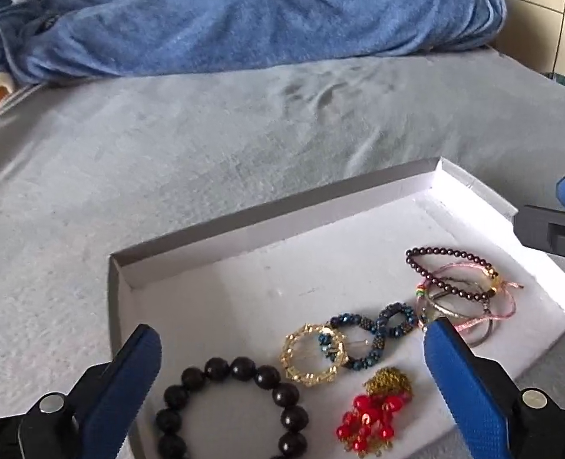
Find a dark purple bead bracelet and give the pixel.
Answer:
(453, 273)

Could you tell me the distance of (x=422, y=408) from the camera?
6.85 inches

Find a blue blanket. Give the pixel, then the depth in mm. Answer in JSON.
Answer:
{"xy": [270, 5], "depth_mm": 704}

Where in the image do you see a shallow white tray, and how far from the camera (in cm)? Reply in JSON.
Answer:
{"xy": [235, 275], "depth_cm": 25.9}

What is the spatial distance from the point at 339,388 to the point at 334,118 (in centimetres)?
35.9

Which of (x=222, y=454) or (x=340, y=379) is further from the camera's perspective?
(x=340, y=379)

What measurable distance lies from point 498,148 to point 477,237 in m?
0.21

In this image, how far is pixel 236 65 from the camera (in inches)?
29.07

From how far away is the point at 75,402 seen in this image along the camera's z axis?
70mm

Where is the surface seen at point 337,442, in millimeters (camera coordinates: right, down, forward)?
(28, 111, 164)

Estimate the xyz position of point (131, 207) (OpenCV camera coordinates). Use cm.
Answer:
(-14.7, -2.1, 33.2)

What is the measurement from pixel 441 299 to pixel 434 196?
12.2 cm

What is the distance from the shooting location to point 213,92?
579 mm

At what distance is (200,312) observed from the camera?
0.23 metres

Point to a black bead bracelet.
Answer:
(231, 432)

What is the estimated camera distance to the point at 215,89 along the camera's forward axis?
23.71 inches

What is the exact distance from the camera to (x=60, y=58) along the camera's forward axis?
635 mm

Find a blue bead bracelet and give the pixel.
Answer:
(367, 331)

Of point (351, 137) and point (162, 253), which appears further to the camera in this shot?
point (351, 137)

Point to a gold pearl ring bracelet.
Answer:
(314, 353)

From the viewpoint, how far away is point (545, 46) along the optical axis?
106.1cm

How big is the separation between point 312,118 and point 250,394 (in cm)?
36.4

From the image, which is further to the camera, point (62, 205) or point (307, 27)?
point (307, 27)
